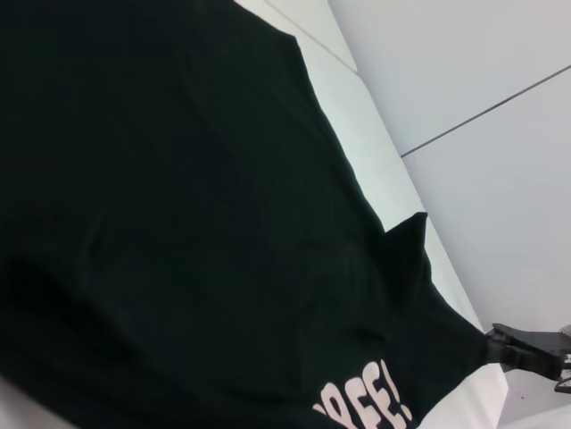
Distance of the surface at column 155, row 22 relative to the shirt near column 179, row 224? That's roughly 16.5 cm.
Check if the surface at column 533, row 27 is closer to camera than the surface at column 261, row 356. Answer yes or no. No.
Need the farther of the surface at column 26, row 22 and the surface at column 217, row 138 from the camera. the surface at column 217, row 138
